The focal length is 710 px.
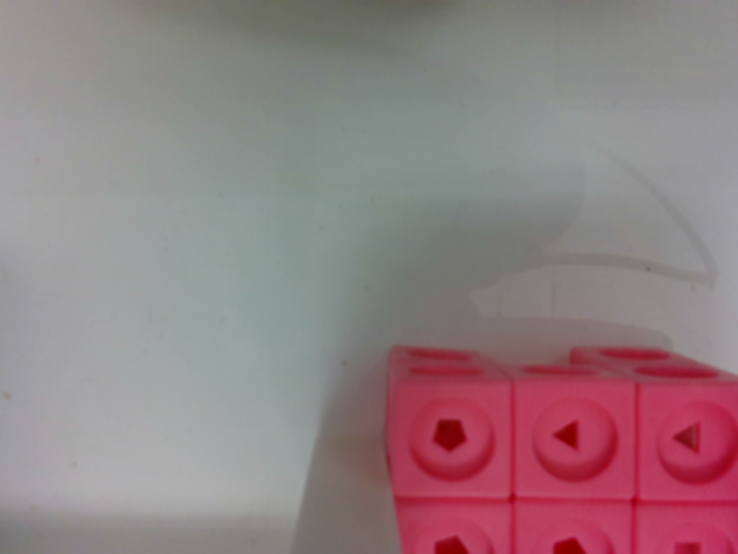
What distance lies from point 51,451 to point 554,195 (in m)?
0.11

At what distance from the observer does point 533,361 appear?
0.475 feet

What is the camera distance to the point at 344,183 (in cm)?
14.4

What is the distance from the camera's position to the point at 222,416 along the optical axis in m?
0.14

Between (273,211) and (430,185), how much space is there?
1.28 inches

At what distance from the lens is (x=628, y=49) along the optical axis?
0.479 ft

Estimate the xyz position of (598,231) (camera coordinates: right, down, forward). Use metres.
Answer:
(0.047, -0.009, 0.146)

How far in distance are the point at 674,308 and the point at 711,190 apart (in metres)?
0.03

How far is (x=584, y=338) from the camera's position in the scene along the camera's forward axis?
14.5 centimetres

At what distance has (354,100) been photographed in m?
0.14

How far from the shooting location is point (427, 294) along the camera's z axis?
0.14m

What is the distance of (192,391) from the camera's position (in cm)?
14.3

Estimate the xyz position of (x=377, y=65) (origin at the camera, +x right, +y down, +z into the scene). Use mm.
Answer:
(1, -43, 144)

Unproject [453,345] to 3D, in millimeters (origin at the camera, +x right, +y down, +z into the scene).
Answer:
(17, 14, 144)

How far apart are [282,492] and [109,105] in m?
0.09

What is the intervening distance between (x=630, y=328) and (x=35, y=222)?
0.405 feet

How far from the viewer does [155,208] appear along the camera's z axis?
0.479 feet
